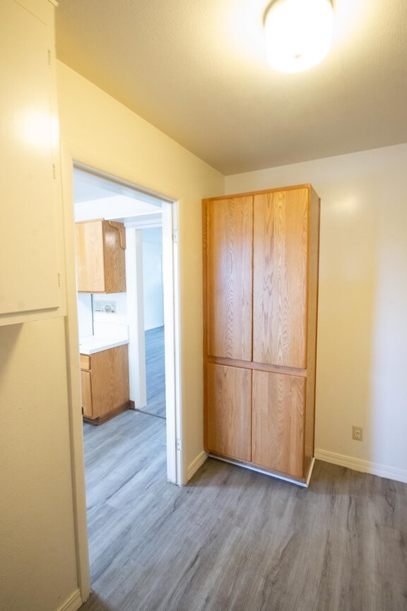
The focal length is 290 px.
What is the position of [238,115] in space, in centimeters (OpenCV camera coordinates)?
(20, -110, 165)

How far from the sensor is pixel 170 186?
76.0 inches

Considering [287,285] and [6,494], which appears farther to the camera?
[287,285]

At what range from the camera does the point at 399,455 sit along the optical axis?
2302mm

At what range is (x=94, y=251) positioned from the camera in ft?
10.6

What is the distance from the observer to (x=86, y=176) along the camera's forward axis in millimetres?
1486

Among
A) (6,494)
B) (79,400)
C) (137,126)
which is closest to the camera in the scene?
(6,494)

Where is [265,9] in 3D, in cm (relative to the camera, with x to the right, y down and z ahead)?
(21, -103, 98)

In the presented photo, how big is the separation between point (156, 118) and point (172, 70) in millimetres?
430

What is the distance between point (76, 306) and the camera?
1342mm

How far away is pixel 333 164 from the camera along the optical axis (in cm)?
232

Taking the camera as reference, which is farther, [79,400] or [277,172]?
[277,172]

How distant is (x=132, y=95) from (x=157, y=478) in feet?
8.48

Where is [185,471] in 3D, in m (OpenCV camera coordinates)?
(-0.14, 1.26, 2.27)

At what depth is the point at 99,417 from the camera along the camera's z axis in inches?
125

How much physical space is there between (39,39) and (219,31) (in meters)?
0.64

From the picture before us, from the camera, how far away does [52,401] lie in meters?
1.26

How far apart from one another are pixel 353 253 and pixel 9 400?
2399mm

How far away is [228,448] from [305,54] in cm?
249

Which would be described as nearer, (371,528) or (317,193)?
(371,528)

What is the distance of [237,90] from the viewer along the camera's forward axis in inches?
55.9

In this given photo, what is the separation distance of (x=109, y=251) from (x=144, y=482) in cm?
226

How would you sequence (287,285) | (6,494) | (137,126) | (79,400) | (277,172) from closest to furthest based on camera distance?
(6,494), (79,400), (137,126), (287,285), (277,172)
